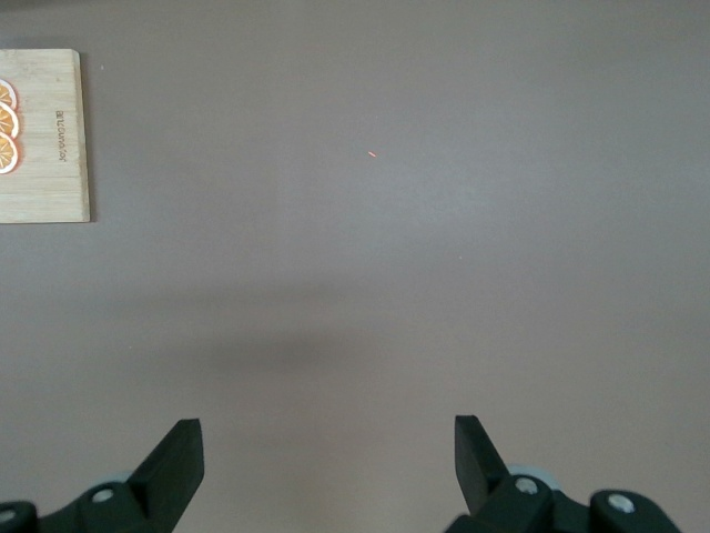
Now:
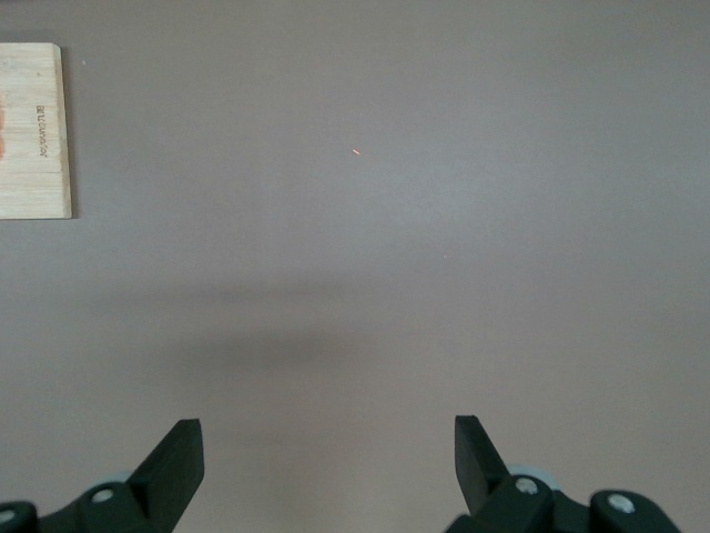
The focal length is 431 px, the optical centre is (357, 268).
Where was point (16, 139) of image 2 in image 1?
[35, 144]
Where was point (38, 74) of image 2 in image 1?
[57, 80]
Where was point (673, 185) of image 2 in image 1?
[688, 186]
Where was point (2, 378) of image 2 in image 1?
[21, 380]
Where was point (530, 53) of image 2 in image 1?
[545, 56]
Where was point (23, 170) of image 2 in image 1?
[43, 174]
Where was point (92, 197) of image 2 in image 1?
[110, 200]
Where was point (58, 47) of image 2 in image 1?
[77, 52]
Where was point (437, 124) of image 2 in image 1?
[453, 127]
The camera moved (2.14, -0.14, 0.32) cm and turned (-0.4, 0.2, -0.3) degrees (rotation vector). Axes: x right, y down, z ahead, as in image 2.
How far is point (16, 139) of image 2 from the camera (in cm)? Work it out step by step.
Match in image 1: (35, 144)
Lens distortion: small
With the camera's turn undone = (35, 144) rotated by (0.4, -0.2, 0.3) degrees = (33, 139)
Parallax in x = 33 − 16 = 17 px
Pixels from centre = 33 − 357 = -324 px
Depth = (focal length × move right − pixels from centre × move ahead) ÷ parallax = (431 × 2.14 − (-324) × 0.32) ÷ 17 = (922.34 − (-103.68)) ÷ 17 = 1026.02 ÷ 17 = 60.4 cm
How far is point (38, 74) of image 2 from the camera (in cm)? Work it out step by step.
Match in image 1: (57, 80)
Lens distortion: small
With the camera's turn undone = (57, 80) rotated by (0.4, -0.2, 0.3) degrees = (55, 74)
Parallax in x = 55 − 38 = 17 px
Pixels from centre = 55 − 357 = -302 px
Depth = (focal length × move right − pixels from centre × move ahead) ÷ parallax = (431 × 2.14 − (-302) × 0.32) ÷ 17 = (922.34 − (-96.64)) ÷ 17 = 1018.98 ÷ 17 = 59.9 cm
